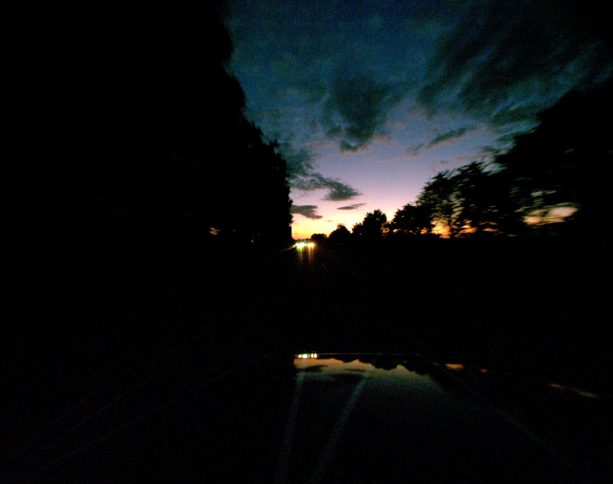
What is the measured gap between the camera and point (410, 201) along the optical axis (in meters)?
37.1

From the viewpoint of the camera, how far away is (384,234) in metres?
66.1

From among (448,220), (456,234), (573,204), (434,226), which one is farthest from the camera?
(434,226)

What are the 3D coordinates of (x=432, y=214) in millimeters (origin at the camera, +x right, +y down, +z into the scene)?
(18753, -4423, 32313)

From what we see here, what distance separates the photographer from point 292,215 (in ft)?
106

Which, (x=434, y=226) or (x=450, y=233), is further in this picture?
(x=434, y=226)

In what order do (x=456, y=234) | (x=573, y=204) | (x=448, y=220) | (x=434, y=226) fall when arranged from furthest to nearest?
1. (x=434, y=226)
2. (x=456, y=234)
3. (x=448, y=220)
4. (x=573, y=204)

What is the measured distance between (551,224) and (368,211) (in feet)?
152

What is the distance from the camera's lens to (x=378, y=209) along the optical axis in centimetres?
6463

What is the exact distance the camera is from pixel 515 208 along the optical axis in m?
22.6

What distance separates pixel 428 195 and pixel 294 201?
2116 centimetres

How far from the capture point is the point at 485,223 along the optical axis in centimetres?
2910

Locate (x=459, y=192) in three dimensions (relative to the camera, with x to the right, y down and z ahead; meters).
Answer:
(19.98, -6.76, 28.26)

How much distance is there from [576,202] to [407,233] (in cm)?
2957

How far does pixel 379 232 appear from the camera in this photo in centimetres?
6199

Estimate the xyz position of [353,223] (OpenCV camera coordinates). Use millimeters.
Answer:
(16525, -7372, 77254)

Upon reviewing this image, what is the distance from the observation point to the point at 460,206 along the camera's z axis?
90.2ft

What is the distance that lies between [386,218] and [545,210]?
142 ft

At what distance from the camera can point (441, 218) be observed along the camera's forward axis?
3266 cm

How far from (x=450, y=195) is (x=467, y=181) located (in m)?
2.56

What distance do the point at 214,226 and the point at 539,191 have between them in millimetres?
25640

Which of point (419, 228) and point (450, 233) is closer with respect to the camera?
point (450, 233)
